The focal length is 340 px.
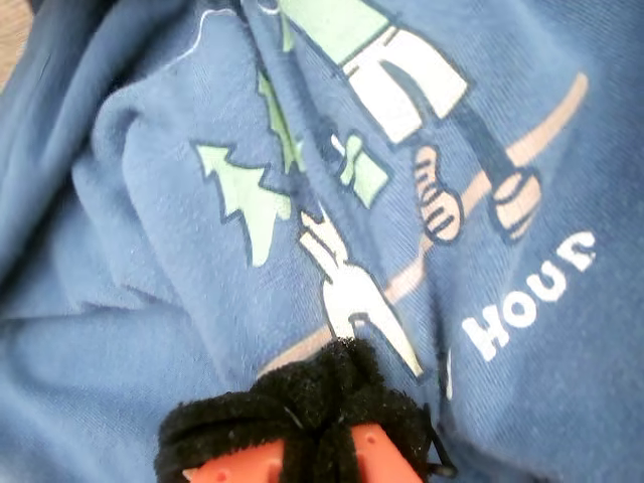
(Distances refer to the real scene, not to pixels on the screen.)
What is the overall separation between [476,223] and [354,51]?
70 mm

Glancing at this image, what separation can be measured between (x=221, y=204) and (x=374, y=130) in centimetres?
5.8

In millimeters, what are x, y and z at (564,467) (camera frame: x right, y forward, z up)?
(75, 92, -63)

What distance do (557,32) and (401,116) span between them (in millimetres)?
50

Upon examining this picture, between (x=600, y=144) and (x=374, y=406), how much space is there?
0.097 meters

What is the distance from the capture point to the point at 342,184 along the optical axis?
113 mm

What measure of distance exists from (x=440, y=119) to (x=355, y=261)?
5.3cm

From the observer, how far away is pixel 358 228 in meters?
0.111

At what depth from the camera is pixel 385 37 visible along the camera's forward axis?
0.374 ft

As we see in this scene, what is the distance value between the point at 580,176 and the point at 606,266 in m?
0.026

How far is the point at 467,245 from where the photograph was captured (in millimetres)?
104

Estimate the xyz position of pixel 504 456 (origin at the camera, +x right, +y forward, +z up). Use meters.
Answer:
(0.060, 0.097, -0.062)

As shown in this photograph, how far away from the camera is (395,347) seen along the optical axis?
0.105 meters

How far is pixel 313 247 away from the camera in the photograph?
0.375 feet

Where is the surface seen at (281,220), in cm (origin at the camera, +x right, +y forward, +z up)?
(-0.4, 11.7, 0.7)

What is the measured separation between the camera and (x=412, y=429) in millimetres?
86

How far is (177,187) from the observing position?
125 millimetres

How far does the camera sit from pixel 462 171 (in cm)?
10.6
